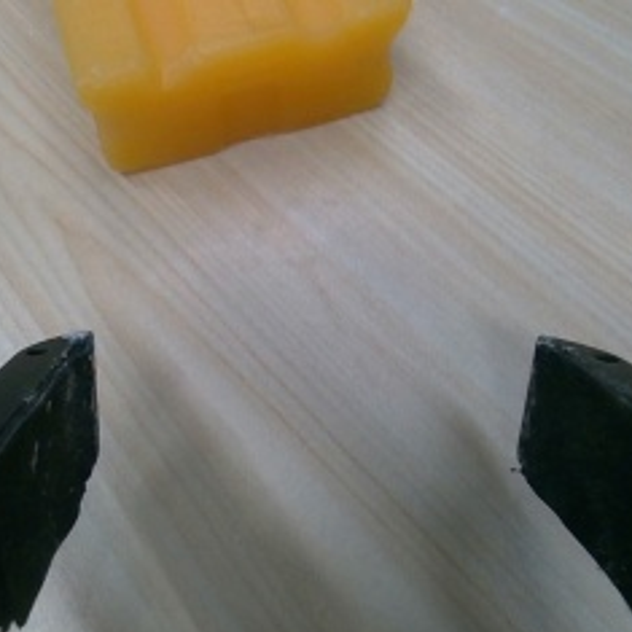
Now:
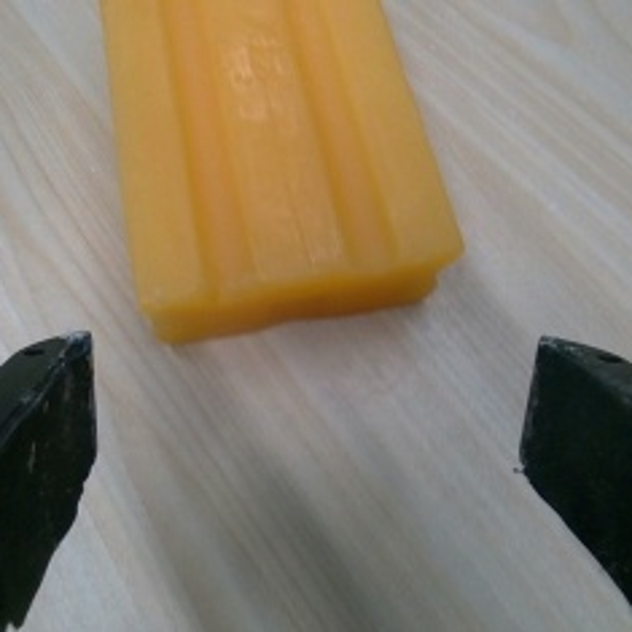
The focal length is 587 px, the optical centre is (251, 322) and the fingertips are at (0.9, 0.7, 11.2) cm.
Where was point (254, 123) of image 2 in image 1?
out of view
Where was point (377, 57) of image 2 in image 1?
out of view
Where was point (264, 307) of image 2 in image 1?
[213, 101]
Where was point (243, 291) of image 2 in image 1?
[186, 69]
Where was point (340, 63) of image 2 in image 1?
out of view
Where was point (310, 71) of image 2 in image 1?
out of view
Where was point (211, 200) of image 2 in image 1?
out of view
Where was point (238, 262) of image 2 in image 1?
[175, 29]
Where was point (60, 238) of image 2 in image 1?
[3, 99]
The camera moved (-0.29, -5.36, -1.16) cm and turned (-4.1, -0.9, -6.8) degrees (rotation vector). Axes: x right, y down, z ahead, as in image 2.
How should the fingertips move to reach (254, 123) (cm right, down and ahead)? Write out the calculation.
Same point in image 1: out of view, so can't triangulate
Depth by eye ≈ 13.5 cm
Right of the camera = (x − centre x) × depth ÷ focal length = (254 − 251) × 13.5 ÷ 587 = 0.1 cm
Down from the camera = (y − centre y) × depth ÷ focal length = (123 − 322) × 13.5 ÷ 587 = -4.6 cm
From the fingertips = (right, down, depth) − fingertips = (0.1, -4.6, 13.5) − (0.9, 0.7, 11.2) = (-0.8, -5.3, 2.3) cm
Between the fingers? no
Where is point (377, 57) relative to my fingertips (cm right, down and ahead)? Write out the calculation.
Same point in image 1: out of view, so can't triangulate
Depth by eye ≈ 14.1 cm
Right of the camera = (x − centre x) × depth ÷ focal length = (377 − 251) × 14.1 ÷ 587 = 3.0 cm
Down from the camera = (y − centre y) × depth ÷ focal length = (57 − 322) × 14.1 ÷ 587 = -6.4 cm
From the fingertips = (right, down, depth) − fingertips = (3.0, -6.4, 14.1) − (0.9, 0.7, 11.2) = (2.1, -7.1, 2.9) cm
Between the fingers? no
